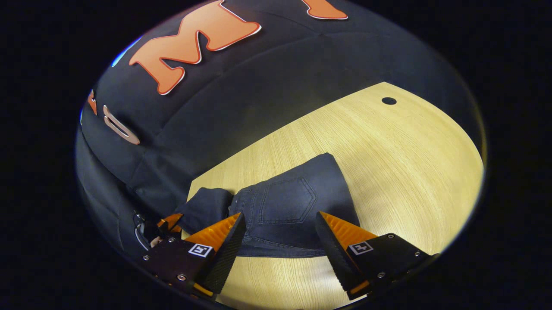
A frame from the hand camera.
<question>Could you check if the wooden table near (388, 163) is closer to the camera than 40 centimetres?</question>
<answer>Yep.</answer>
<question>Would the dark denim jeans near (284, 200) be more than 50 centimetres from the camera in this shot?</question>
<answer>Nope.</answer>
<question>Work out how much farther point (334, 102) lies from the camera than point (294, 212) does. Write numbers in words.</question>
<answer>Twenty-one centimetres.</answer>
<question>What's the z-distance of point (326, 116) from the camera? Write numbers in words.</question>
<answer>Forty-two centimetres.</answer>
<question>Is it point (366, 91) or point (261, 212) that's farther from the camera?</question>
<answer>Point (366, 91).</answer>
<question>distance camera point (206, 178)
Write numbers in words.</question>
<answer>Fifty-eight centimetres.</answer>
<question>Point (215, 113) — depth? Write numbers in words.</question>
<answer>Thirty-nine centimetres.</answer>
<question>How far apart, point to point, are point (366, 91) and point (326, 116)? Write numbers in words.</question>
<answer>Twenty-three centimetres.</answer>
